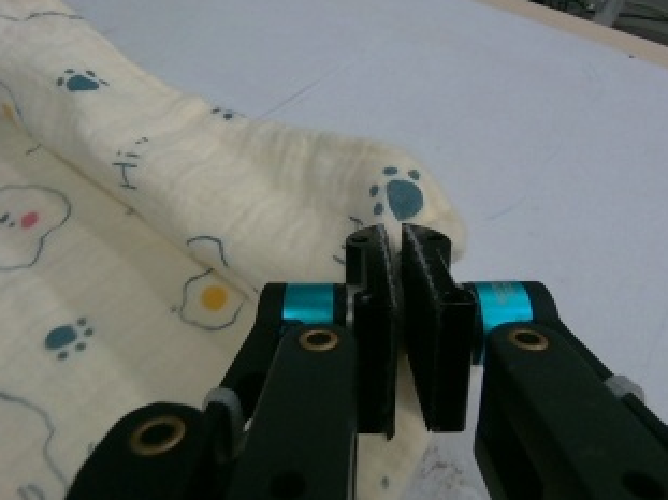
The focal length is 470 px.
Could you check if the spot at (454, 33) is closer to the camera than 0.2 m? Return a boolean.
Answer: false
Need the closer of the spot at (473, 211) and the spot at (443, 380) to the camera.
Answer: spot at (443, 380)
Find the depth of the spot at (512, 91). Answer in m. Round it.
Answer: 0.27
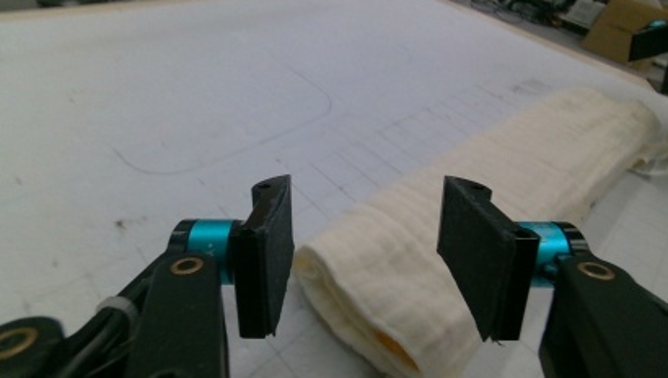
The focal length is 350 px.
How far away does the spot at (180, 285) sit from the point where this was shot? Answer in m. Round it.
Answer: 0.06
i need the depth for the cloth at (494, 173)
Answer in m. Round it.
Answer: 0.19
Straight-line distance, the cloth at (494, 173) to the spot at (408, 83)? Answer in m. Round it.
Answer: 0.14
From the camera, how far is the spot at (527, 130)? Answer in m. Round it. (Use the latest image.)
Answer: 0.23
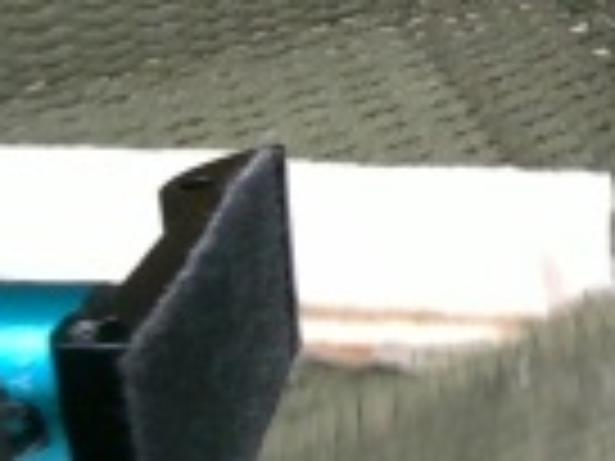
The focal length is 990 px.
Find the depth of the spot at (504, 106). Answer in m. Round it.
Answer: 0.40
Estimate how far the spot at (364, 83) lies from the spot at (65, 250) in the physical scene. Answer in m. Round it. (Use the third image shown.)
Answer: 0.14
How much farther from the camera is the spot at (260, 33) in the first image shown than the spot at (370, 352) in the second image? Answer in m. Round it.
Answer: 0.18
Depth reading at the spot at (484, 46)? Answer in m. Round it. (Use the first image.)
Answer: 0.30
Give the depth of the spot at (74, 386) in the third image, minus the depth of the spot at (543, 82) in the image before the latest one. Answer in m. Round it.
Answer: -0.28
